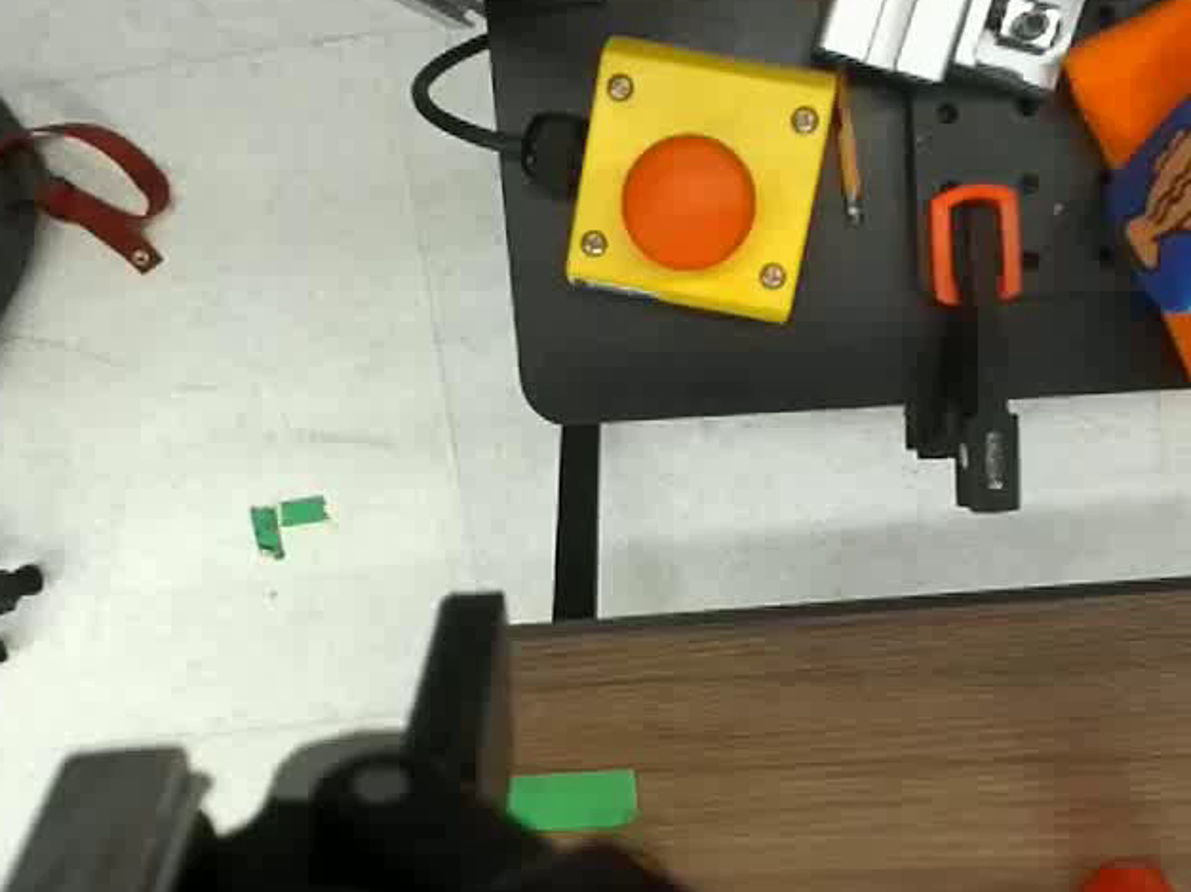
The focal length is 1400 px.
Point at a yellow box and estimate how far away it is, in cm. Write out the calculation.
Location: (744, 99)
Edge pixels: (675, 305), (723, 57)
Span in pixels = √((723 - 675)² + (305 - 57)²) = 253 px
Actual span ≈ 7.8 cm
Distance = focal length × actual span / span in pixels = 1400 × 7.8 / 253 = 43.2 cm
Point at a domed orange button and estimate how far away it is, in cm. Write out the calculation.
Location: (687, 198)
Edge pixels: (688, 135), (688, 271)
Span in pixels = 271 - 135 = 136 px
Actual span ≈ 3.8 cm
Distance = focal length × actual span / span in pixels = 1400 × 3.8 / 136 = 39.1 cm
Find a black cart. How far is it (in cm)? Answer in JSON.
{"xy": [718, 366], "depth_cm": 50.9}
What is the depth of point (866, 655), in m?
0.535
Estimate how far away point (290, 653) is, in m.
1.347
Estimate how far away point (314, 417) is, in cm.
128.7
